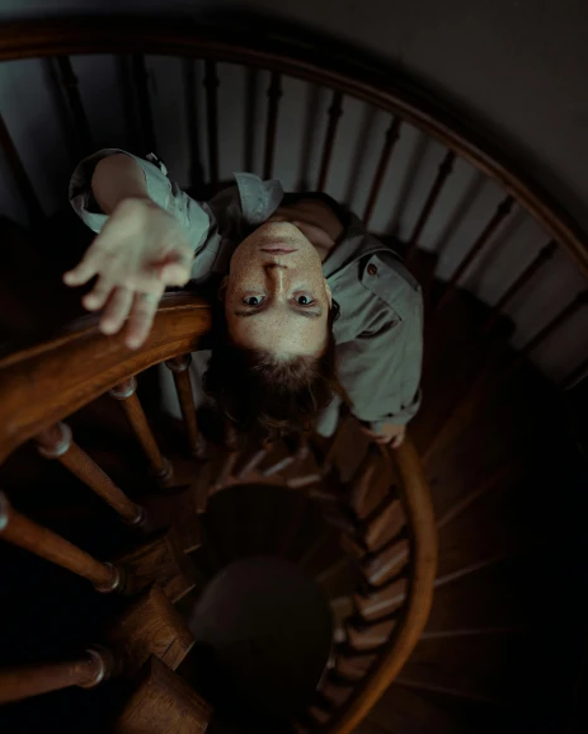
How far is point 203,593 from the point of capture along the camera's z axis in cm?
252

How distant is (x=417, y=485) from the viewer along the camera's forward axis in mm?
1496

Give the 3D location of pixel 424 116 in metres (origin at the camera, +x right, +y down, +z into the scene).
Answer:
(0.36, -0.69, 1.52)

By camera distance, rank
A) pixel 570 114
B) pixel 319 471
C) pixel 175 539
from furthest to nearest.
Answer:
pixel 319 471, pixel 570 114, pixel 175 539

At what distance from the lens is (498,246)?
1936mm

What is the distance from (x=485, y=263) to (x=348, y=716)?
4.98ft

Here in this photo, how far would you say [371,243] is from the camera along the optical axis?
1.23m

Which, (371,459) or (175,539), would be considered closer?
(175,539)

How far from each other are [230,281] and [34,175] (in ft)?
3.36

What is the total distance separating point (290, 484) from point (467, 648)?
80 cm

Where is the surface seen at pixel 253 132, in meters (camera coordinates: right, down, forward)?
(-0.14, -0.79, 1.86)

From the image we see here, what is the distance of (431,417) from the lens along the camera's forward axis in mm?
1860

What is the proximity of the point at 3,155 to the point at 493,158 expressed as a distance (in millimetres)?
1373

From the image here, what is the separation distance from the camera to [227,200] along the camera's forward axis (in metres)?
1.25

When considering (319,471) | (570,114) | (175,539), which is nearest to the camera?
(175,539)

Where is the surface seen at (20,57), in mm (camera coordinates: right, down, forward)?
(-623, -706, 1229)

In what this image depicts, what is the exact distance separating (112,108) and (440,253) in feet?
4.03

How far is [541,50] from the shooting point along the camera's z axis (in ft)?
4.62

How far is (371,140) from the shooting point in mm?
1831

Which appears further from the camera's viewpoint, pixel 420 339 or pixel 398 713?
pixel 398 713

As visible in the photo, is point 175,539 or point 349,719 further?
point 349,719

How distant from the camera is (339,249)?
120cm

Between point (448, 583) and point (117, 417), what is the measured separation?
1275 mm
